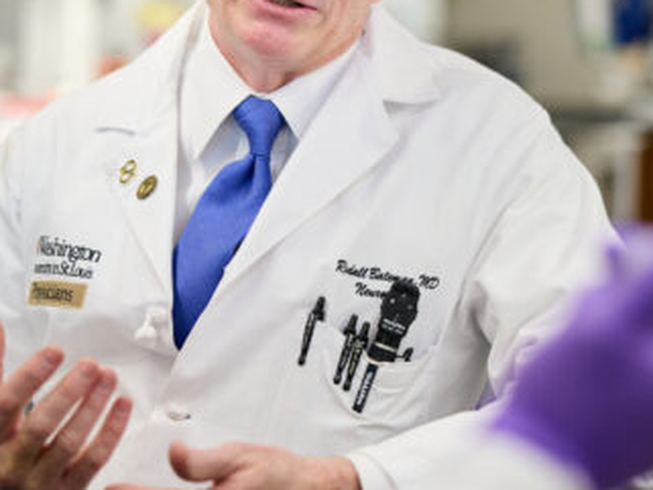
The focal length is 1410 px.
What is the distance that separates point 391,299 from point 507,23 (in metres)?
4.90

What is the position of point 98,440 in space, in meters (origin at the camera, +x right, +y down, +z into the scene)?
(-0.19, 0.17, 1.22)

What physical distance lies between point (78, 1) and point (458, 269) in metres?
2.99

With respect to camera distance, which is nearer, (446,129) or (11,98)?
(446,129)

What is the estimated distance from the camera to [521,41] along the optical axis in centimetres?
630

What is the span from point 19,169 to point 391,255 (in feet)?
1.58

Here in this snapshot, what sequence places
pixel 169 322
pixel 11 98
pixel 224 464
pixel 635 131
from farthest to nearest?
pixel 635 131 > pixel 11 98 > pixel 169 322 > pixel 224 464

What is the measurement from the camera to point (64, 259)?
166 centimetres

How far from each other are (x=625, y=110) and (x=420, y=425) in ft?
15.0

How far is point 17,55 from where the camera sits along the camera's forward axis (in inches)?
170

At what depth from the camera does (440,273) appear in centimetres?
165

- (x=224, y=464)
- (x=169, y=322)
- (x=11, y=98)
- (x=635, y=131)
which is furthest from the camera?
(x=635, y=131)

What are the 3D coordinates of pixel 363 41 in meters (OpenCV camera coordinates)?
(0.05, -0.26, 1.82)

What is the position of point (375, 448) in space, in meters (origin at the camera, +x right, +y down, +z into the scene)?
(0.05, 0.21, 1.45)

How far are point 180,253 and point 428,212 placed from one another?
0.30 metres

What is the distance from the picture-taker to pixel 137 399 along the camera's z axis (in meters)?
1.63

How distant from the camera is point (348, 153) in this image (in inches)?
66.4

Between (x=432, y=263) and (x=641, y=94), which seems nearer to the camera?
(x=432, y=263)

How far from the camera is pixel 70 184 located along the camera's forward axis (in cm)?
172

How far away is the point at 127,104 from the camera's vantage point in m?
1.78

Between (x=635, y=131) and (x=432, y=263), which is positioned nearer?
(x=432, y=263)

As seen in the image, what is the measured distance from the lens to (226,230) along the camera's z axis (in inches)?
65.2

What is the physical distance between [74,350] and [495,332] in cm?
49
